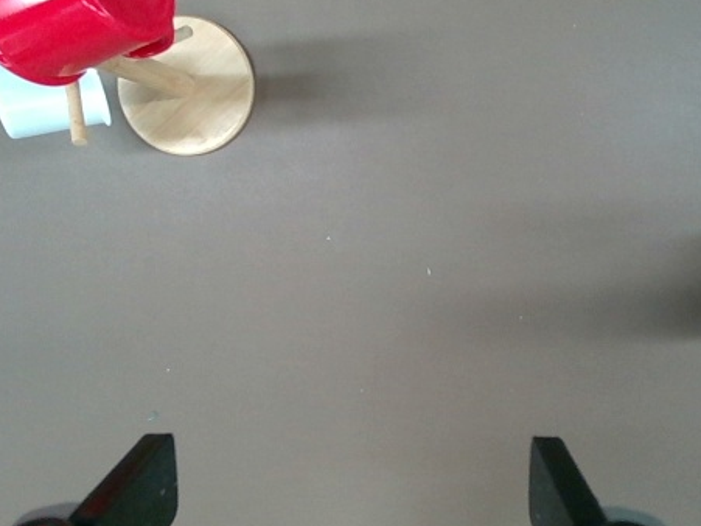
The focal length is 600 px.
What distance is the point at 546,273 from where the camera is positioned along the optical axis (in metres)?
0.56

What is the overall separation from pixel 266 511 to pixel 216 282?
0.785 feet

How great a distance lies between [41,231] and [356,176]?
1.023ft

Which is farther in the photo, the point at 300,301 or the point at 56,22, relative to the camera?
the point at 300,301

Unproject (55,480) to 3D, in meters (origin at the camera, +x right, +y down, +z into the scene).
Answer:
(-0.301, 0.222, 0.640)

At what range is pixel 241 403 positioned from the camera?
609 mm

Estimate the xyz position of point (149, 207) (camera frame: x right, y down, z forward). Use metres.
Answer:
(-0.191, -0.053, 0.588)

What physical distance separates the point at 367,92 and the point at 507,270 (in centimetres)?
21.1

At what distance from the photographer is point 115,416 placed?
62.3 centimetres

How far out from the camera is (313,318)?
0.59m

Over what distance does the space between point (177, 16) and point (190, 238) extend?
0.676 ft

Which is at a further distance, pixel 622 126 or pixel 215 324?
pixel 215 324

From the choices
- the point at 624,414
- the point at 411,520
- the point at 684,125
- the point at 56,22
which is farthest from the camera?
the point at 411,520

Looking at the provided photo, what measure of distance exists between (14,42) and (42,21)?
0.02 m

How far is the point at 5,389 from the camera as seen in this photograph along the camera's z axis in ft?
2.07

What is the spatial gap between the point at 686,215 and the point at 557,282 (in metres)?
0.14

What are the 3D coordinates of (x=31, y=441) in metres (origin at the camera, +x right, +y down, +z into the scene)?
(-0.323, 0.180, 0.636)

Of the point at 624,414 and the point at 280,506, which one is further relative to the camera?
the point at 280,506

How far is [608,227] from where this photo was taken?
0.55 meters

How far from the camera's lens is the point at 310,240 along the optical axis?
1.894 ft

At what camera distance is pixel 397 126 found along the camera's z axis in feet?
1.82

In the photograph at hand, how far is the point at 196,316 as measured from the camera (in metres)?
0.60

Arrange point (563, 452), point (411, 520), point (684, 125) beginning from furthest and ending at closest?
1. point (411, 520)
2. point (684, 125)
3. point (563, 452)
